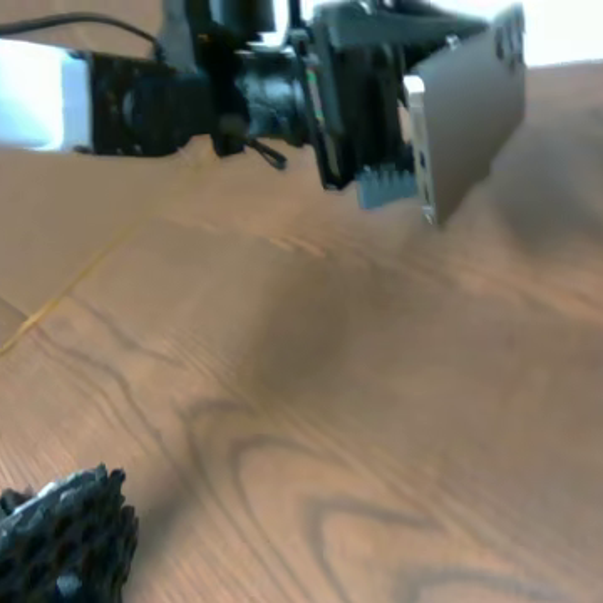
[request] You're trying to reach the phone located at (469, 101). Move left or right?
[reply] right
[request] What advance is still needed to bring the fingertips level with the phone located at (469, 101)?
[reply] about 9 in
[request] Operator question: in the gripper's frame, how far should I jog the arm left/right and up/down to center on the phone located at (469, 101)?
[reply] right: 2 in / up: 2 in
